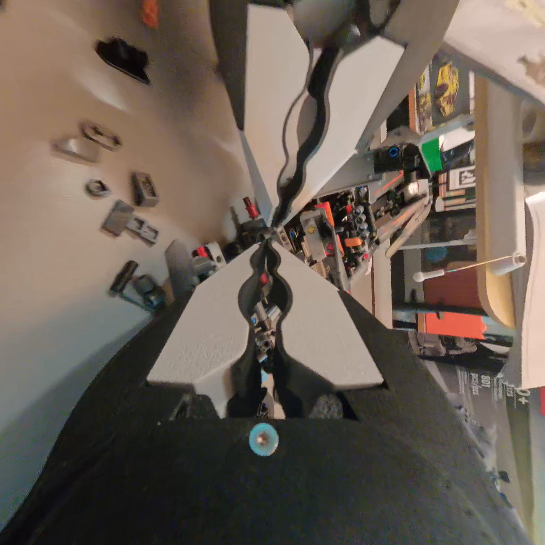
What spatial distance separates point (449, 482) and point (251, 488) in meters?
0.035

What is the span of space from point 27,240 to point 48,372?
52mm

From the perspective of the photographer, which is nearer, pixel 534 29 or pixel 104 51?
pixel 104 51

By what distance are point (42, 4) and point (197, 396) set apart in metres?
0.159

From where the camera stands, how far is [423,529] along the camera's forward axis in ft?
0.133

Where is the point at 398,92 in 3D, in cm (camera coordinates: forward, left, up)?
(10.9, -5.5, 8.0)

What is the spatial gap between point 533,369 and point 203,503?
379 mm

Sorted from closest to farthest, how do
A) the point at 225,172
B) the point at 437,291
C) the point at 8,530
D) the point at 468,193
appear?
1. the point at 8,530
2. the point at 225,172
3. the point at 437,291
4. the point at 468,193

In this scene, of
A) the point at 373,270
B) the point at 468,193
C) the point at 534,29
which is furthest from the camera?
the point at 468,193

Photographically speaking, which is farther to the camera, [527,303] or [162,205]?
[527,303]

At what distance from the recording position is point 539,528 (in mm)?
355

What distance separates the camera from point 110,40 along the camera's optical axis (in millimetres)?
110

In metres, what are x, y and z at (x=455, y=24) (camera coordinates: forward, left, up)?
(0.215, -0.158, 0.215)

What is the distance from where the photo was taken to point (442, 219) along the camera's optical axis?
1.136 m

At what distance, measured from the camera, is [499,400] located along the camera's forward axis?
14.70 inches

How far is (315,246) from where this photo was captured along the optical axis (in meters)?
0.175

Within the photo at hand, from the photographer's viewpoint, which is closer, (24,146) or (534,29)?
(24,146)

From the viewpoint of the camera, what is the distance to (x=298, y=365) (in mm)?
69

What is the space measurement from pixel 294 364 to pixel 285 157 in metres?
0.100

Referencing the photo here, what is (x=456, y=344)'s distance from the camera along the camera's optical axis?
432 mm

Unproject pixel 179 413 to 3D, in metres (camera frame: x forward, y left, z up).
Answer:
(0.058, 0.022, -0.033)

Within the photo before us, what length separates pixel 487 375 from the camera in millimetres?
380

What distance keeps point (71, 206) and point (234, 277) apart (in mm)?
75
